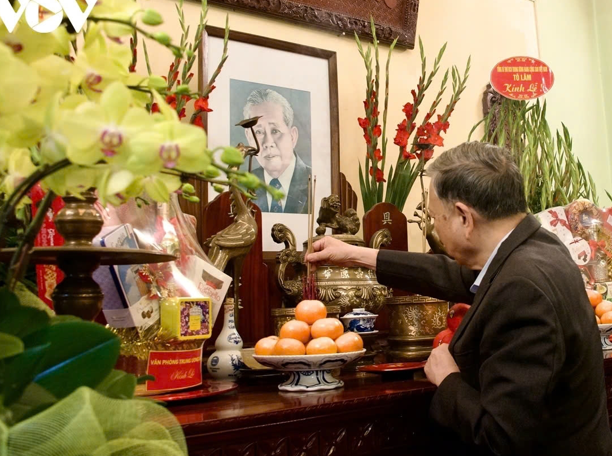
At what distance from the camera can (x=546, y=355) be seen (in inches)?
41.6

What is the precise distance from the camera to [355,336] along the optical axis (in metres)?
1.30

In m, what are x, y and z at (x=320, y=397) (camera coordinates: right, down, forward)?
(0.03, 0.32, 1.17)

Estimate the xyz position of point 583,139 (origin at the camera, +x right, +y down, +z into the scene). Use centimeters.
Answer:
(142, -45, 316)

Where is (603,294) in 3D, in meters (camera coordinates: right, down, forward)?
(1.04, 0.23, 2.15)

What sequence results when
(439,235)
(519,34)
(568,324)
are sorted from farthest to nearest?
(519,34) → (439,235) → (568,324)

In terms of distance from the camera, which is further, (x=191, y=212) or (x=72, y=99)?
(x=191, y=212)

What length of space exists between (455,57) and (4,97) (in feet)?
8.11

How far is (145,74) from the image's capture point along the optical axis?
1.75m

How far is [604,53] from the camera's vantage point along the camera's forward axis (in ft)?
10.8

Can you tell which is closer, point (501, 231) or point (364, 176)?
point (501, 231)

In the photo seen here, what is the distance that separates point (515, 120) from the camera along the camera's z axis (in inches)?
103

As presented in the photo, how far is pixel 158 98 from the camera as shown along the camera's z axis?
407 millimetres

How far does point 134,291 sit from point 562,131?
259 centimetres

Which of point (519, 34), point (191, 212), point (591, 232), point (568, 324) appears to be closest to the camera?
point (568, 324)

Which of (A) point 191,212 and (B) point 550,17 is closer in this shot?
(A) point 191,212

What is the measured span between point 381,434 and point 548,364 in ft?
1.16

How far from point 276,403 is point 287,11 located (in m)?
1.40

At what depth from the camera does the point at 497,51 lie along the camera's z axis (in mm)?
2778

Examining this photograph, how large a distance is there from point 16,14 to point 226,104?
1.52 m

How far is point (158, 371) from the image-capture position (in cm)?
107

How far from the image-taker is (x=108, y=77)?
43 cm

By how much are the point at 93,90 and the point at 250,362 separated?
1.09 m
